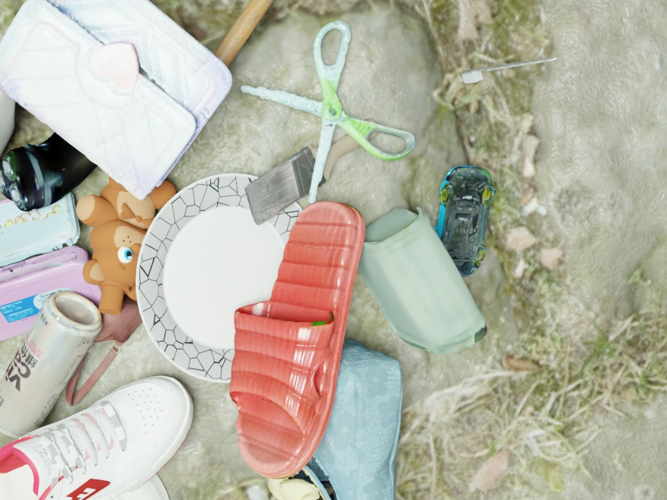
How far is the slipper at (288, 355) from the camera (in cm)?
59.9
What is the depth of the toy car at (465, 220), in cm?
66.5
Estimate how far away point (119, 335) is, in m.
0.637
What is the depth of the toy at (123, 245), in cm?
60.9
